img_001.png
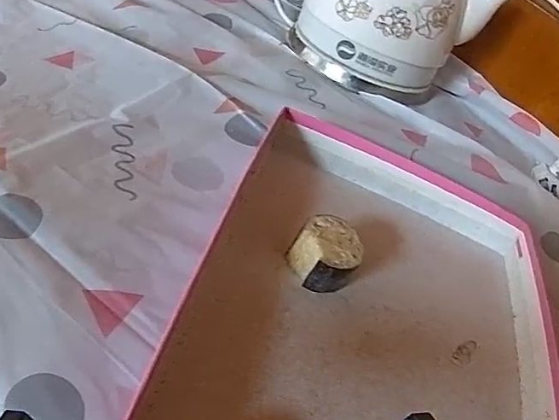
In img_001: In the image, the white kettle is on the right.
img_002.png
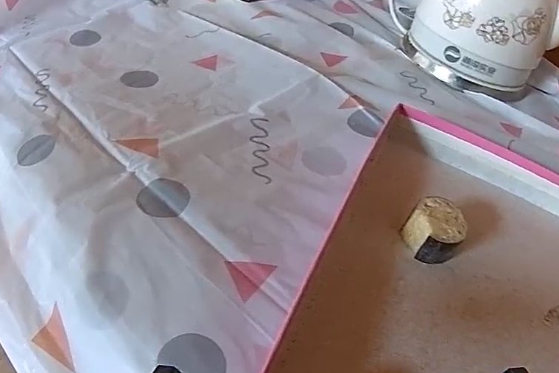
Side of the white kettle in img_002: right.
